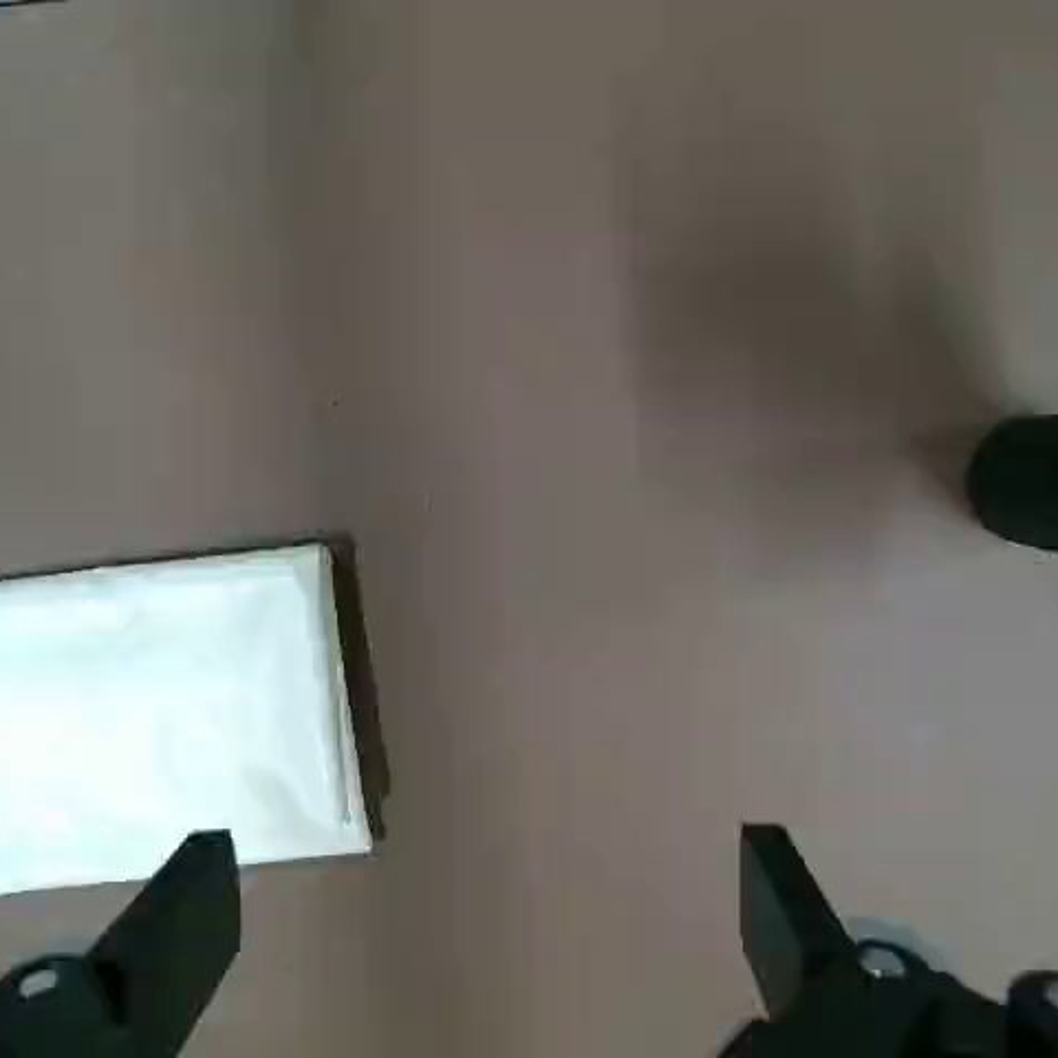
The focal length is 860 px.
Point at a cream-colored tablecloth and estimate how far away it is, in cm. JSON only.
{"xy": [89, 717], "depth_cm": 64.4}
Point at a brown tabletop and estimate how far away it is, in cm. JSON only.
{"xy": [673, 441], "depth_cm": 62.5}
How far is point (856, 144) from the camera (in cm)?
60.2
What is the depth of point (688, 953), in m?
0.667
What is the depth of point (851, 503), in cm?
63.0
